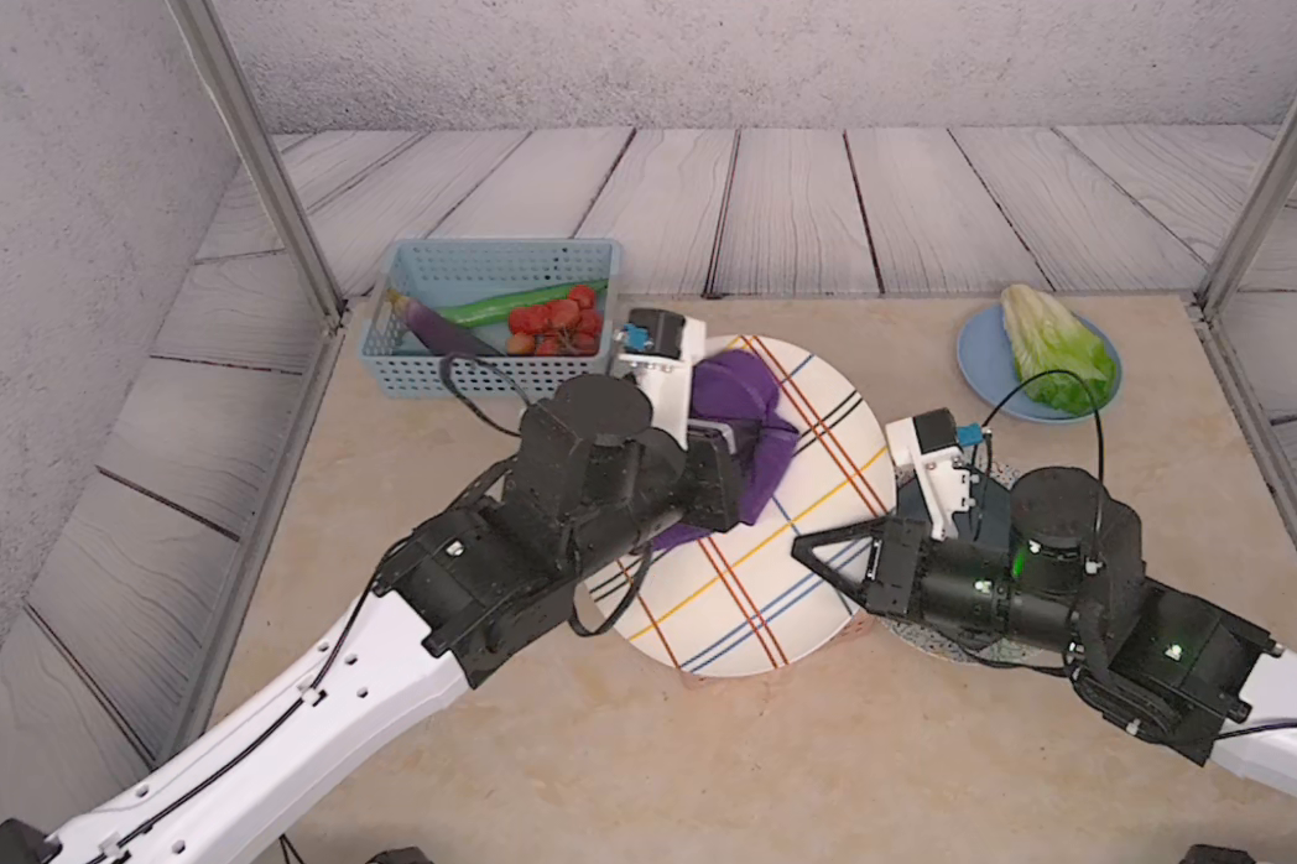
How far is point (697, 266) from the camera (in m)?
1.24
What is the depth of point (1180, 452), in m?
1.08
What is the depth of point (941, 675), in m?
0.91
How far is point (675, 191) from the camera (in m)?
1.15
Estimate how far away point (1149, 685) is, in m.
0.52
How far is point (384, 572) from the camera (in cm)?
48.8
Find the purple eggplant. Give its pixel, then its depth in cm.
(442, 337), 117.2 cm
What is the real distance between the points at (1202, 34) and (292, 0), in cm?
95.4
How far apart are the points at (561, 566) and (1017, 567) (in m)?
0.27
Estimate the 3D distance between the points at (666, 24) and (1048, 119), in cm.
44.8
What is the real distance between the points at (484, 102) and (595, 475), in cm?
68.8
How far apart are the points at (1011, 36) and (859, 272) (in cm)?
35.7
